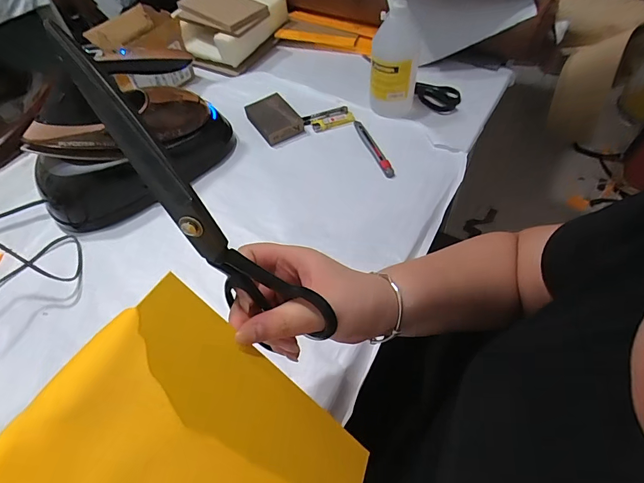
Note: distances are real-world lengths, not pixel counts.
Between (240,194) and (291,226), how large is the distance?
0.346ft

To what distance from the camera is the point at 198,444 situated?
0.220 m

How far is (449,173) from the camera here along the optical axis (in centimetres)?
60.2

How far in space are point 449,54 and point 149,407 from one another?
2.524 feet

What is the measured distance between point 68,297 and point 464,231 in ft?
4.049

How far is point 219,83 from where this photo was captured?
2.564 feet

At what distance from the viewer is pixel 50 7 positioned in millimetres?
1371

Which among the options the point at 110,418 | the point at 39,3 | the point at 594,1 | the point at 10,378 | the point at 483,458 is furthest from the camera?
the point at 39,3

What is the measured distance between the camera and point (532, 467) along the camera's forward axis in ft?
1.099

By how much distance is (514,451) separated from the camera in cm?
34.2

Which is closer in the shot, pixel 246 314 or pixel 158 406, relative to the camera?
pixel 158 406

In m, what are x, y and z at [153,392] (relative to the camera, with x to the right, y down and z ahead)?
(-0.093, 0.083, 0.213)

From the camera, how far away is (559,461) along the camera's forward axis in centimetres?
33.1

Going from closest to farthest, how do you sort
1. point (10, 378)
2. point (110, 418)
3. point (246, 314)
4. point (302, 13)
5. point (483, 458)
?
1. point (110, 418)
2. point (246, 314)
3. point (483, 458)
4. point (10, 378)
5. point (302, 13)

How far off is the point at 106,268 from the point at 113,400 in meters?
0.400

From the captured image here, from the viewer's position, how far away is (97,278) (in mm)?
536

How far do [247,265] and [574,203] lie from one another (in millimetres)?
1699

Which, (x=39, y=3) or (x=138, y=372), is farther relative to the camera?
(x=39, y=3)

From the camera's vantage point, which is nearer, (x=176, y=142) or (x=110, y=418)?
(x=110, y=418)

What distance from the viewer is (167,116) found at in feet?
1.947

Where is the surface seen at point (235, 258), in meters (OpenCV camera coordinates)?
(-0.060, 0.012, 0.267)

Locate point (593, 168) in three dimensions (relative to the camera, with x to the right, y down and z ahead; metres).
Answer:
(1.139, -0.308, 1.625)

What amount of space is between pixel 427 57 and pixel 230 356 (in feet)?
2.254
